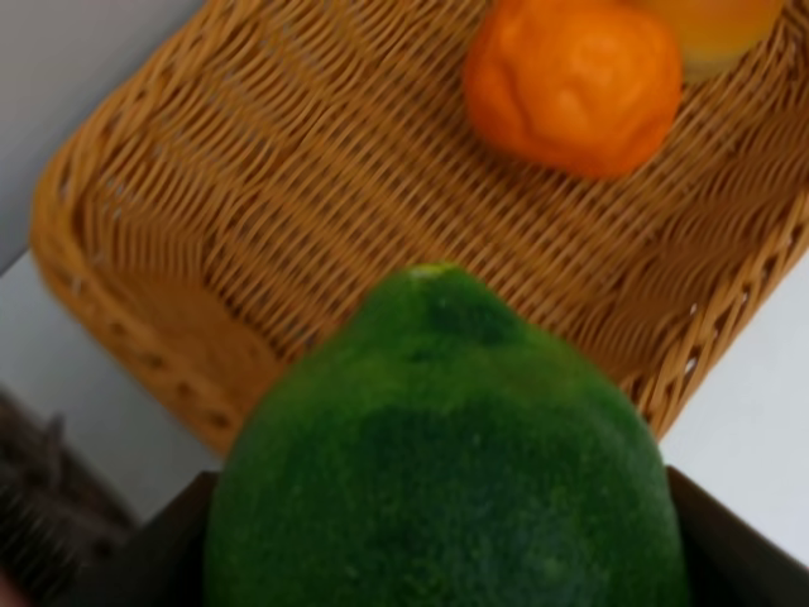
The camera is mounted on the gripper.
### How much should the hand move in the plane at right angles to the fingers to point right at the red-yellow peach?
Right by 92 mm / up by 64 mm.

### Tell me whether the jaws would still fall short of the red-yellow peach once pushed 300 mm along their axis.
No.

### Distance from the jaw tips to the orange along the approach axis?
~121 mm.

